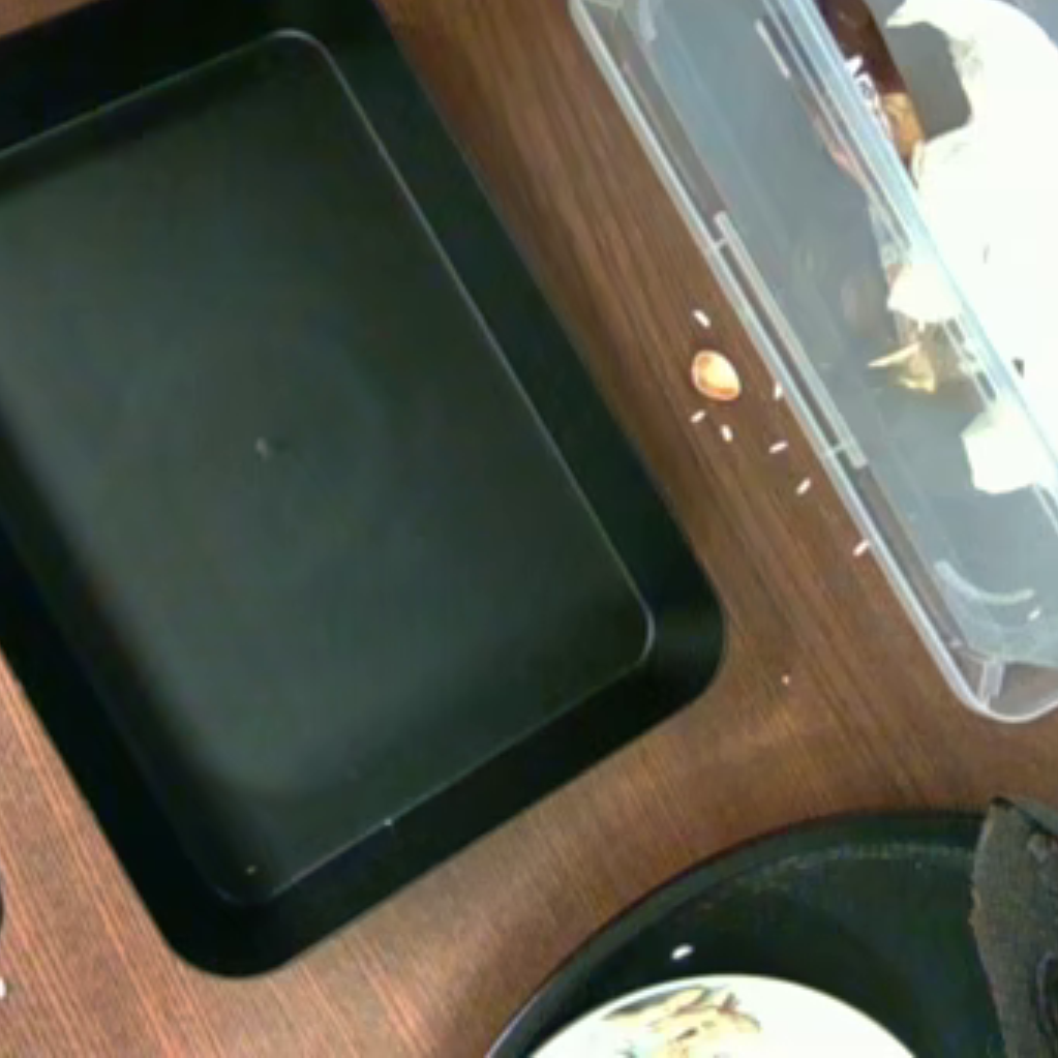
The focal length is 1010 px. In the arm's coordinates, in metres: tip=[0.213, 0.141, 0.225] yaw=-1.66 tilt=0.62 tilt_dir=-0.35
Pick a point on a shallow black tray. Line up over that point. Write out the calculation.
Shallow black tray: pixel (265, 457)
Where the gripper would land: (354, 701)
Offset right in the picture ≈ -0.031 m
Offset up in the picture ≈ 0.079 m
Picture right, in the arm's axes = (cos(yaw), sin(yaw)) = (cos(-1.66), sin(-1.66)) = (-0.089, -0.996)
Picture up, in the arm's axes = (-sin(yaw), cos(yaw)) = (0.996, -0.089)
Move = offset right · picture right + offset up · picture up = -0.031 · (-0.089, -0.996) + 0.079 · (0.996, -0.089) = (0.081, 0.024) m
Target = tip + move = (0.213, 0.141) + (0.081, 0.024) = (0.294, 0.165) m
Length of the move = √(0.081² + 0.024²) = 0.084 m
Lined up before the move (within 0.02 m)? 0.084 ≥ 0.02, so no
